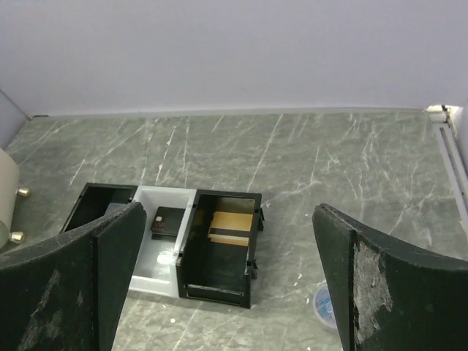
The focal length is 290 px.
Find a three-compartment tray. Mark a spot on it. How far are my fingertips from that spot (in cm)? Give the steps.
Where the fingertips would meet: pixel (233, 206), depth ≈ 14.9 cm
Three-compartment tray: pixel (192, 263), depth ≈ 49.6 cm
Forward = object depth − fingertip depth = 49.6 − 14.9 = 34.7 cm
Right of the fingertips ≈ -7.8 cm
Down from the fingertips ≈ 13.9 cm
Total distance = √(forward² + right² + down²) = √(34.7² + (-7.8)² + 13.9²) = 38.2 cm
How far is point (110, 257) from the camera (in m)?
0.11
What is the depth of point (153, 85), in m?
0.72
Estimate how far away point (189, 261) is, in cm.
48.5
